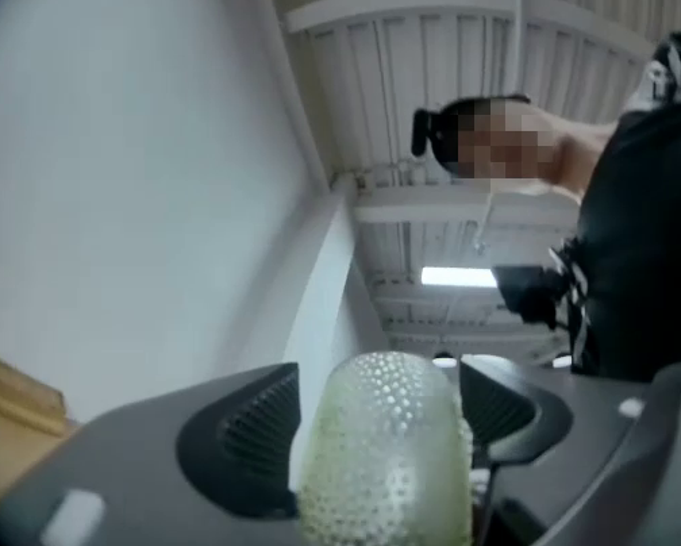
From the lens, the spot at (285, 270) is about 49 in away.
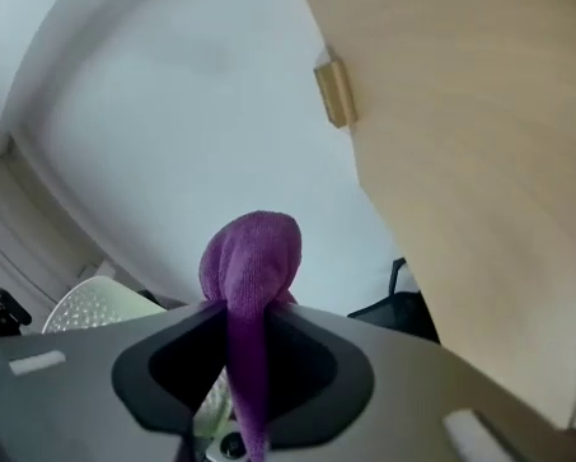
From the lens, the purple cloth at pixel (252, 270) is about 4 in away.
